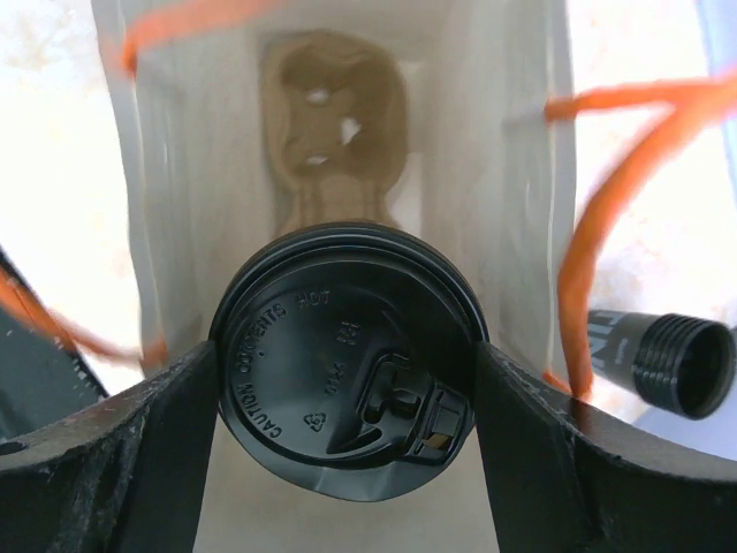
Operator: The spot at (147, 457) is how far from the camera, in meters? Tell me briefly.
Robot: I'd estimate 0.088 metres.
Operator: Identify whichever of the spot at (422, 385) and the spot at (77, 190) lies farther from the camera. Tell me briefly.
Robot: That would be the spot at (77, 190).
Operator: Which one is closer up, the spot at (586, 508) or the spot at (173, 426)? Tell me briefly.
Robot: It's the spot at (586, 508).
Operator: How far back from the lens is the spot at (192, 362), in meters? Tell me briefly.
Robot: Approximately 0.118 metres.
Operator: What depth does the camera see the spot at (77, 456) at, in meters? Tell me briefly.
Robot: Approximately 0.067 metres.
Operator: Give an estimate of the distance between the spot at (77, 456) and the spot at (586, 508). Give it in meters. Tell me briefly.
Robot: About 0.074 metres apart.
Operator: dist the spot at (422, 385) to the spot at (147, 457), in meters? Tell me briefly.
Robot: My estimate is 0.079 metres.
